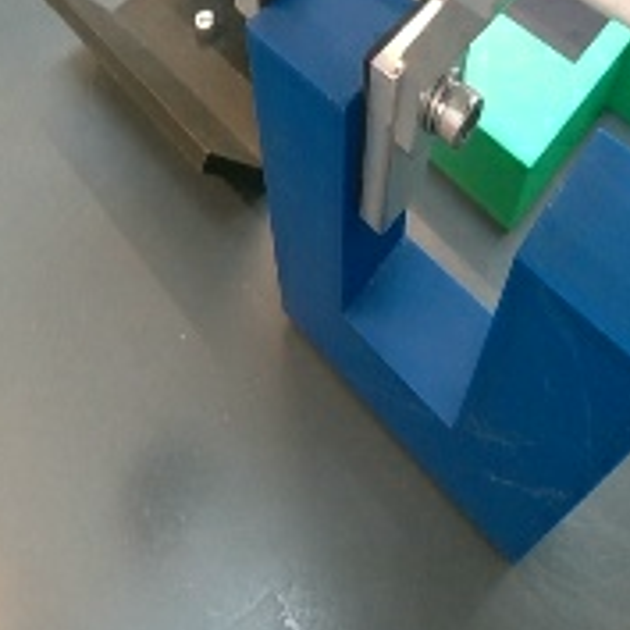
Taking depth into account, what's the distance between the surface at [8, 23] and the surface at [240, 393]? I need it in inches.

8.3 in

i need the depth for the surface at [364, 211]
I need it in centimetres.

14.1 cm

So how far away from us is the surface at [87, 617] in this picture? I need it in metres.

0.177 m

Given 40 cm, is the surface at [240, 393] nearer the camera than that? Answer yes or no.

yes

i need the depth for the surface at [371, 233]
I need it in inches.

6.3 in

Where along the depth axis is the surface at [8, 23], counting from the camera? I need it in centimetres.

28.4 cm

